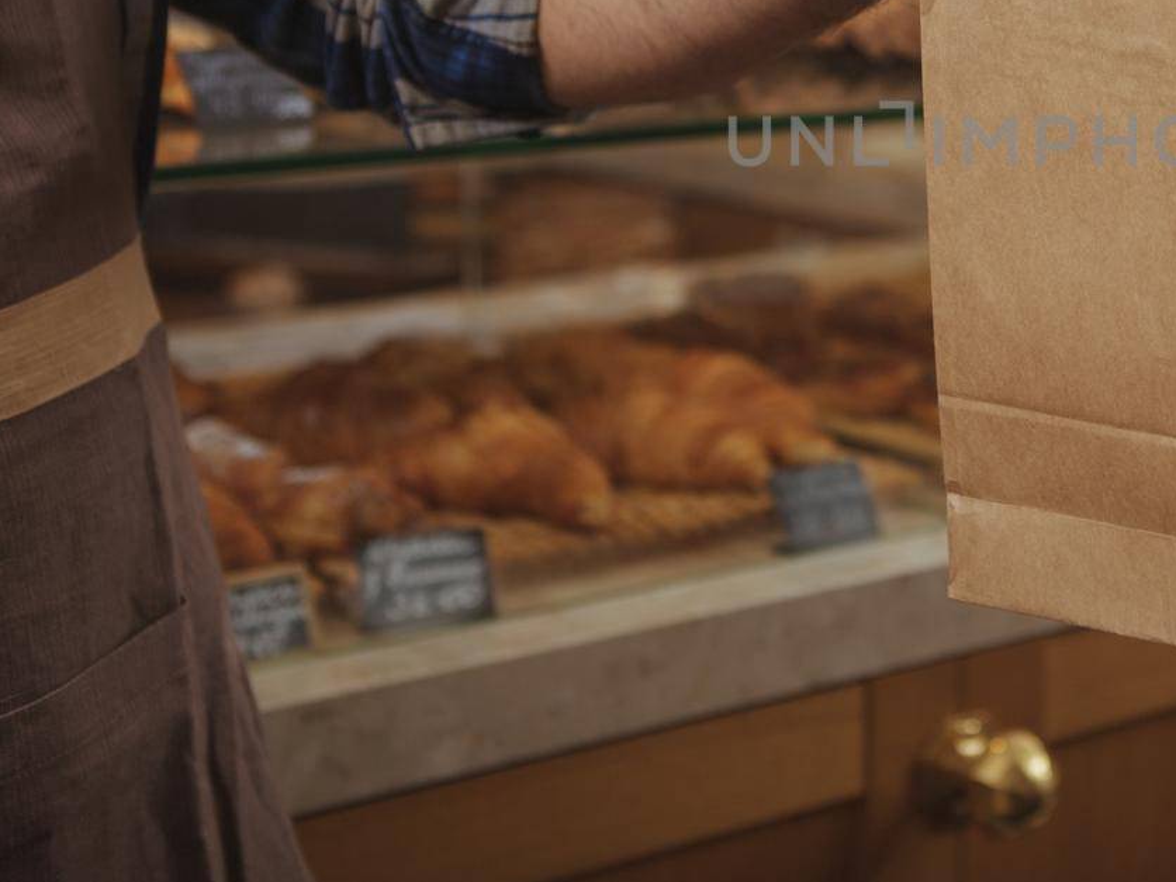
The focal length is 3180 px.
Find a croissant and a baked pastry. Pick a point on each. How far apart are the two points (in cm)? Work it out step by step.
Croissant: pixel (670, 408), depth ~ 150.1 cm
Baked pastry: pixel (433, 433), depth ~ 146.2 cm
Gap across the image ~ 10.4 cm
Depth gap = 150.1 - 146.2 = 3.9 cm
Distance = sqrt(gap across the image**2 + depth gap**2) = sqrt(10.4**2 + 3.9**2) = 11.1 cm
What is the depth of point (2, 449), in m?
1.085
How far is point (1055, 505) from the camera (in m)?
1.044
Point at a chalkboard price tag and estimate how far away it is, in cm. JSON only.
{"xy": [424, 580], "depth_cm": 133.6}
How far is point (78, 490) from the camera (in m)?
1.110
